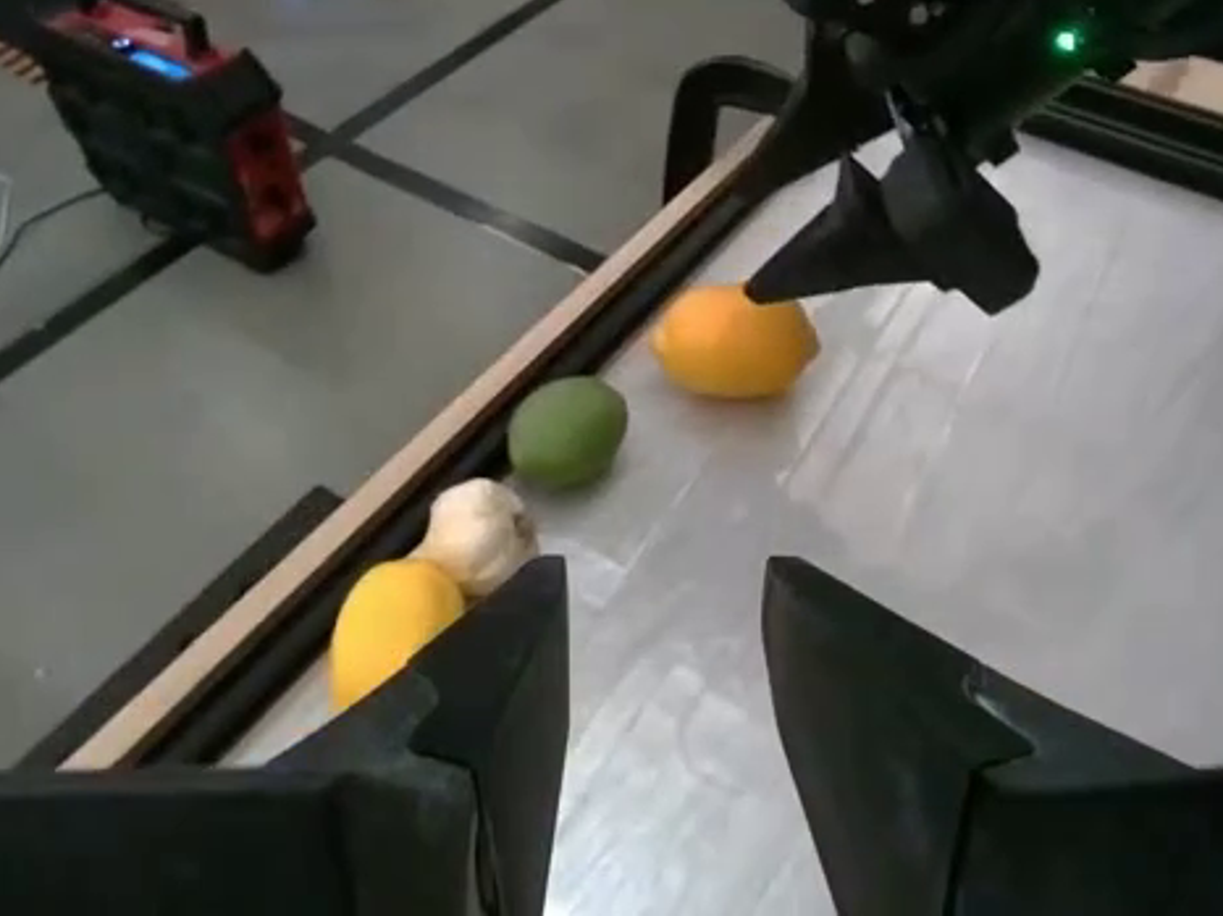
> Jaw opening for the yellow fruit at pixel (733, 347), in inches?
2.0 inches
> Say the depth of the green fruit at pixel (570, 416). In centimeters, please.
36.6 centimeters
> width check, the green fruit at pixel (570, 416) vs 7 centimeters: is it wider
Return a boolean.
False
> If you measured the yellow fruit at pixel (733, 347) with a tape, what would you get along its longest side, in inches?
3.1 inches
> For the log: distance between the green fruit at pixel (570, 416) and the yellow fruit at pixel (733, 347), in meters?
0.086 meters
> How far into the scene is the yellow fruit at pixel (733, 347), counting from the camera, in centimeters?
39.4 centimeters
